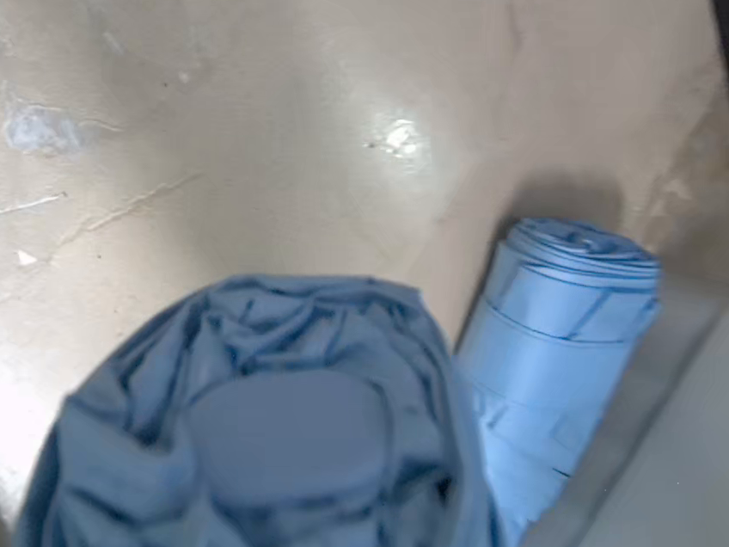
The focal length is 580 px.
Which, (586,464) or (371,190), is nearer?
(371,190)

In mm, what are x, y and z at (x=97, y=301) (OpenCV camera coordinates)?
(-80, 8, 164)

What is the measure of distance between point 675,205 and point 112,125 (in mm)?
276

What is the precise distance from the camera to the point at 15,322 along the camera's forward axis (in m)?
0.153

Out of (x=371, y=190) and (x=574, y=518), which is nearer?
(x=371, y=190)

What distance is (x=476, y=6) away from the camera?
0.659 ft

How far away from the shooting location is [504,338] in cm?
23.3

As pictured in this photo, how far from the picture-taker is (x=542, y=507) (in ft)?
0.894

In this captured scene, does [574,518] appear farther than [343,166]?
Yes

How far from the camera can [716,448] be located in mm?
257

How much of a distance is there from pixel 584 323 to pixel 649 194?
0.103 m

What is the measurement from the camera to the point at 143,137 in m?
0.154

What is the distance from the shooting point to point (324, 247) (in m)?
0.202

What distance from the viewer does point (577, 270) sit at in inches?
8.81

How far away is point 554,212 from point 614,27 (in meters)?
0.074

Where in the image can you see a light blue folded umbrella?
(271,508)

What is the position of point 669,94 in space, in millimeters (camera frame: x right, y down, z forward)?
(136, -78, 276)
